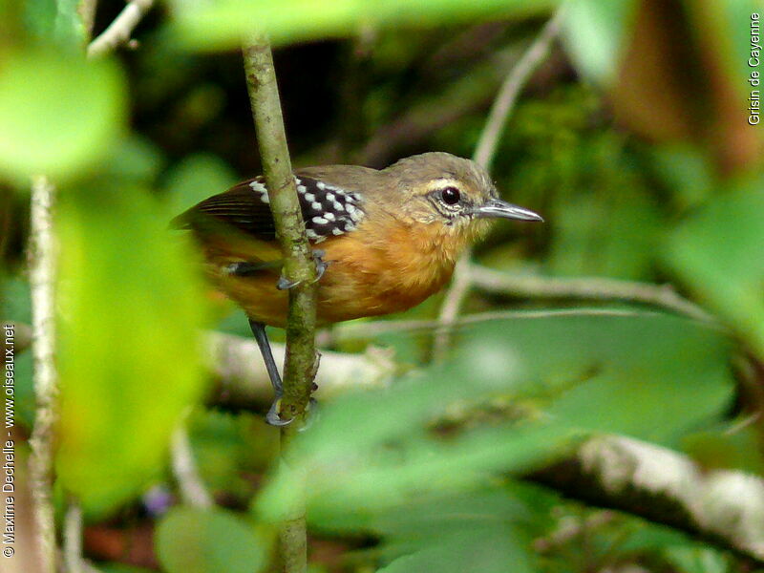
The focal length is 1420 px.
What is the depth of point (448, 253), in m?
0.369
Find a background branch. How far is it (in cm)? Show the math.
Location: (487, 157)
Edge pixels: (433, 357), (559, 8)
Apparent size = √((559 − 433)² + (357 − 8)²) = 371 px
Actual size ≈ 12.0 cm
Depth = focal length × actual size ÷ apparent size = 1420 × 12.0 ÷ 371 = 45.9 cm
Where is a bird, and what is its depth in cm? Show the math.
Location: (348, 238)
Edge pixels: (207, 272), (540, 215)
Apparent size = √((540 − 207)² + (272 − 215)²) = 338 px
Actual size ≈ 8.5 cm
Depth = focal length × actual size ÷ apparent size = 1420 × 8.5 ÷ 338 = 35.7 cm
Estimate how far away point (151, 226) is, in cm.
18.2
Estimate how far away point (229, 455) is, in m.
0.414
